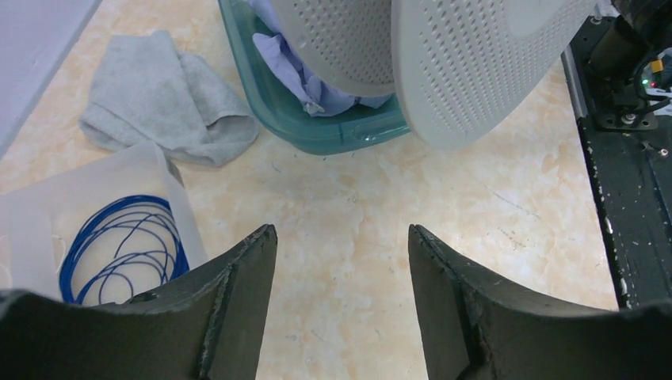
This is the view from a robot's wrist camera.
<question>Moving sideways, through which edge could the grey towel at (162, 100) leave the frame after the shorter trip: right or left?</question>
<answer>left</answer>
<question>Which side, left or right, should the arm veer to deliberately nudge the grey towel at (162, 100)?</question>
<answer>left</answer>
